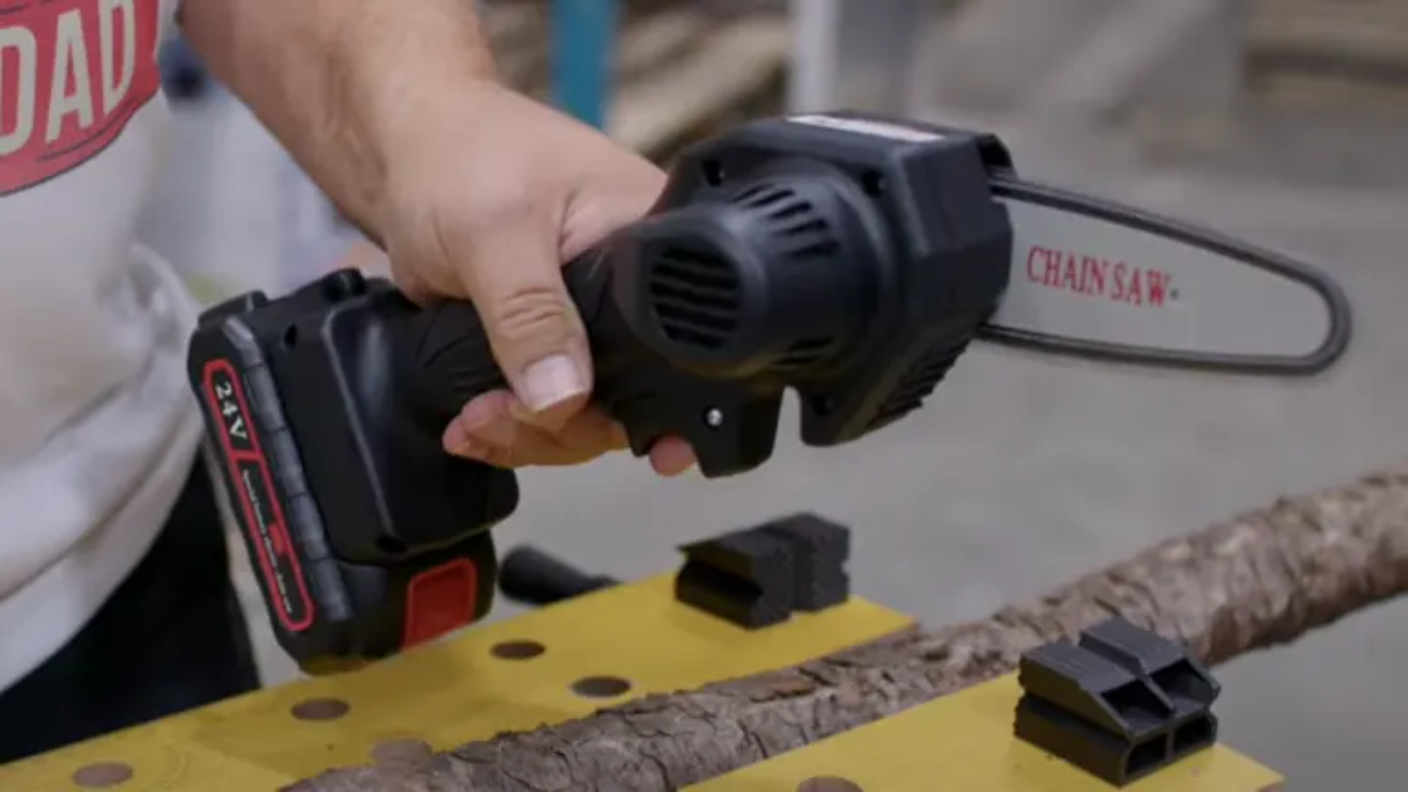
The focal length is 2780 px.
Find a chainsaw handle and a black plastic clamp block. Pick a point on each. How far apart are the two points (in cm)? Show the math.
Chainsaw handle: pixel (615, 373), depth ~ 80.4 cm
Black plastic clamp block: pixel (1115, 701), depth ~ 78.7 cm
Gap across the image ~ 17.0 cm
Depth gap = 80.4 - 78.7 = 1.7 cm
Total distance = sqrt(gap across the image**2 + depth gap**2) = sqrt(17.0**2 + 1.7**2) = 17.1 cm
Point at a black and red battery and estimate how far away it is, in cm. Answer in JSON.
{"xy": [351, 481], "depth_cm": 86.6}
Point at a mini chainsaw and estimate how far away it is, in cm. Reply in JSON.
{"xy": [703, 351], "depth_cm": 72.9}
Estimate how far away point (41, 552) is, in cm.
85.4
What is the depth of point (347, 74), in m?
0.890
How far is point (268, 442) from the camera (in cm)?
87.4
